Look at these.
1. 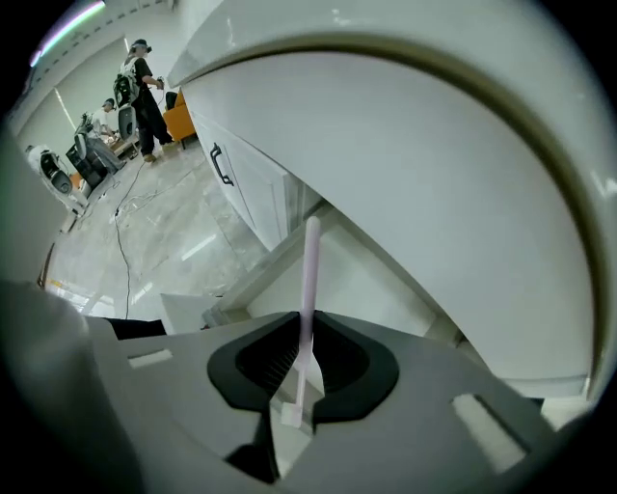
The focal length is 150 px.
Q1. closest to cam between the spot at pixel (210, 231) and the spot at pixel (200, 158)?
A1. the spot at pixel (210, 231)

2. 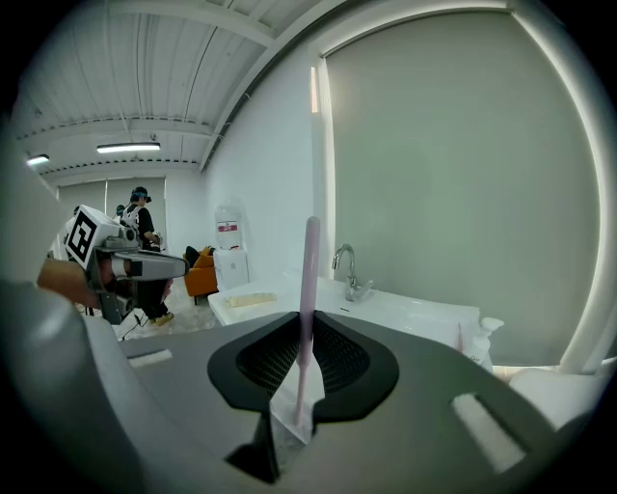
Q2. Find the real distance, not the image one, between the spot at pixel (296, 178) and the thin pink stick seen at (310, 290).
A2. approx. 82.0cm

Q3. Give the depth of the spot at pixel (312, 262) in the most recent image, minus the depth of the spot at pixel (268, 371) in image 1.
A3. 5.0cm

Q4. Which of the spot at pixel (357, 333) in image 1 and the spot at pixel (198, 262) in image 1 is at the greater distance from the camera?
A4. the spot at pixel (198, 262) in image 1

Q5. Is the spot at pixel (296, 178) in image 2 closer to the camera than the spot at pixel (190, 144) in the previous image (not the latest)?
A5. yes

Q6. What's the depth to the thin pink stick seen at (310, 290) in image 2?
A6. approx. 11.1cm

